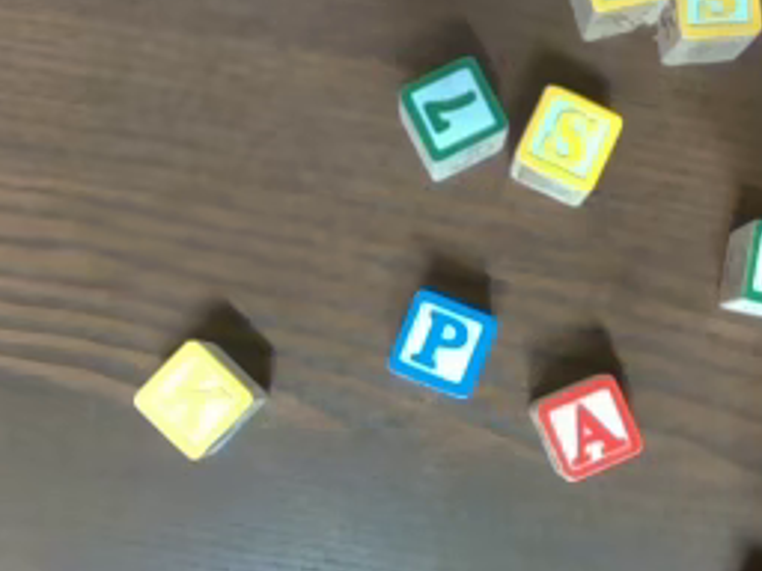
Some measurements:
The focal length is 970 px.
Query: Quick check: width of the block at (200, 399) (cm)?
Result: 3.3 cm
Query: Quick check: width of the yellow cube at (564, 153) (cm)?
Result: 2.9 cm
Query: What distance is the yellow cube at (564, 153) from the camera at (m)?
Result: 0.339 m
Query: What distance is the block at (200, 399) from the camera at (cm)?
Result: 33.0 cm
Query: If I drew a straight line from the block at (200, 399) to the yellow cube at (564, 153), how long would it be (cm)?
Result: 15.2 cm
